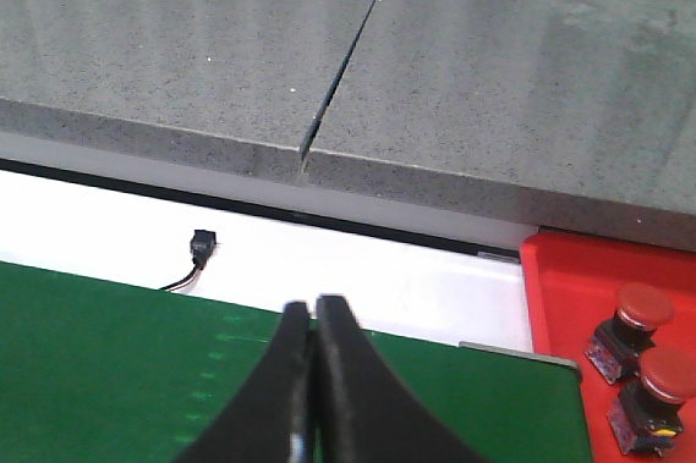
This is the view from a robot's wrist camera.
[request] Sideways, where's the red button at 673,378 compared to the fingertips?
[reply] right 22.2 cm
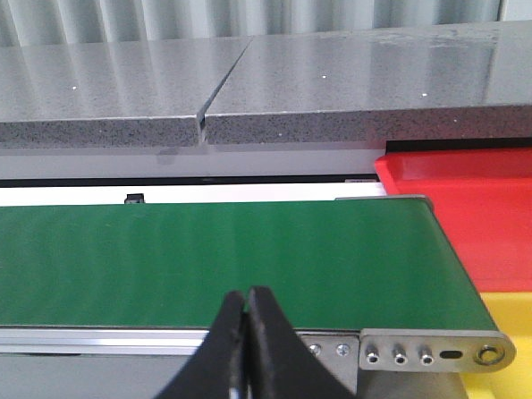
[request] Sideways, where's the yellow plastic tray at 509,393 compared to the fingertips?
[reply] right 16.7 cm
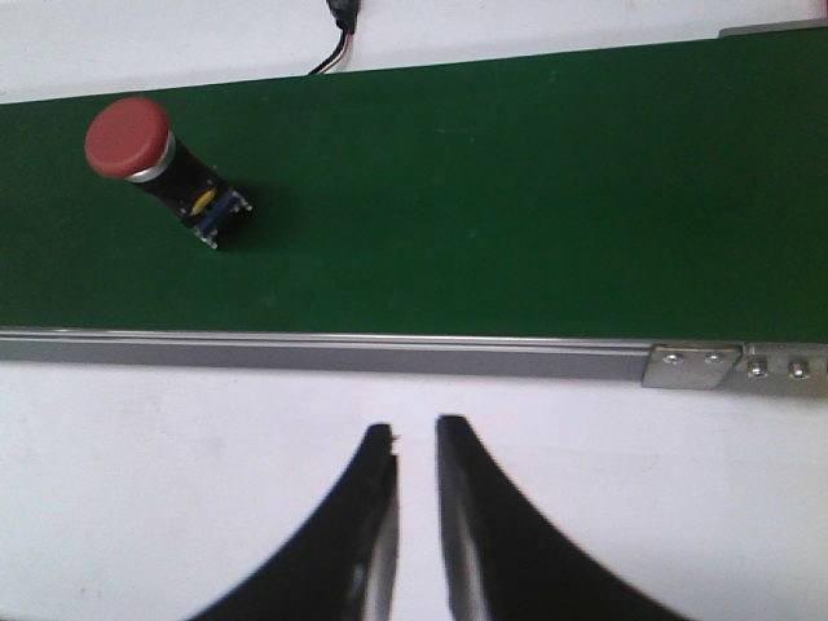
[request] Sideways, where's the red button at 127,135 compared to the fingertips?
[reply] left 11.6 cm
